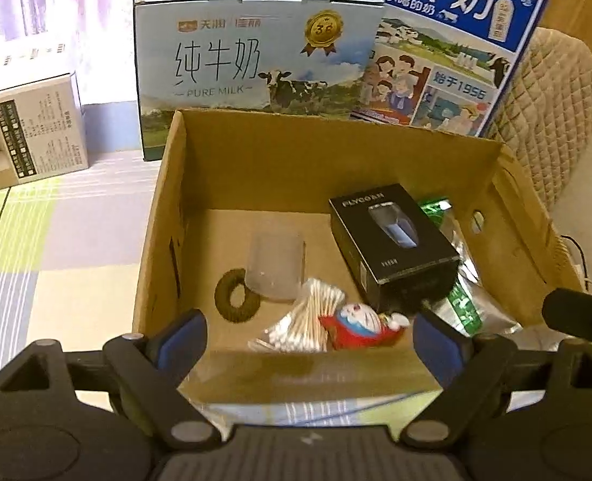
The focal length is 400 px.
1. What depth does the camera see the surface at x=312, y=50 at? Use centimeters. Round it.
41 centimeters.
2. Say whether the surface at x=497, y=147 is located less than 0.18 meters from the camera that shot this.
No.
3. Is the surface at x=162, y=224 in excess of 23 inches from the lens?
No.
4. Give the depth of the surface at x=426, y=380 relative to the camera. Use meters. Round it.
0.30 meters.
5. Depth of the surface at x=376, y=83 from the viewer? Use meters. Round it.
0.52 meters.
